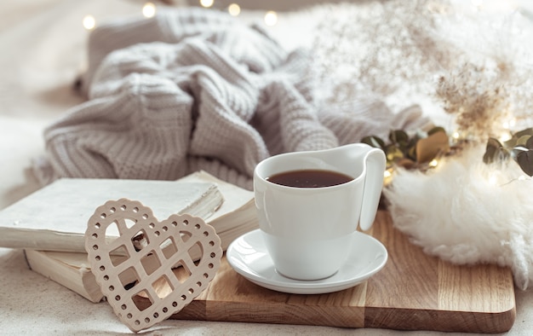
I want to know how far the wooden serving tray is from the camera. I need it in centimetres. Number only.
94.2
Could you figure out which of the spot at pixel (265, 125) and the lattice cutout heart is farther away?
spot at pixel (265, 125)
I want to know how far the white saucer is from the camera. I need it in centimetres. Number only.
95.8
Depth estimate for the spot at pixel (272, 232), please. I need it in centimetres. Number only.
94.5
